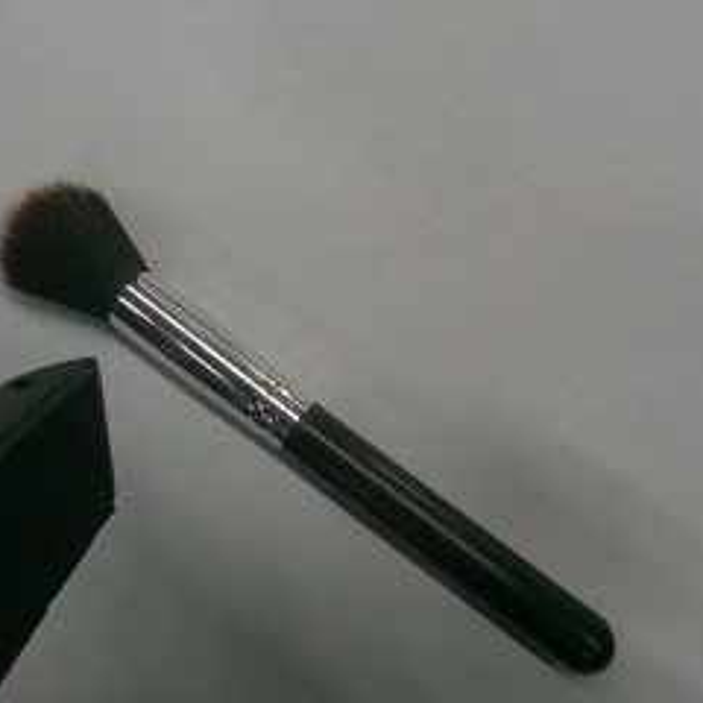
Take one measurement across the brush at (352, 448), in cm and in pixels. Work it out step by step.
Actual span ≈ 15.0 cm
Edge pixels: (11, 210), (611, 630)
Span in pixels = √((611 − 11)² + (630 − 210)²) = 732 px
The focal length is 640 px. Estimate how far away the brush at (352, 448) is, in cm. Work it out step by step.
Depth = focal length × actual span ÷ span in pixels = 640 × 15.0 ÷ 732 = 13.1 cm
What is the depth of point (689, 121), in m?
0.152
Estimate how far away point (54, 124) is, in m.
0.156
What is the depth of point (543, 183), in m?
0.150
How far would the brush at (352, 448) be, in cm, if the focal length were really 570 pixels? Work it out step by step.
Depth = focal length × actual span ÷ span in pixels = 570 × 15.0 ÷ 732 = 11.7 cm
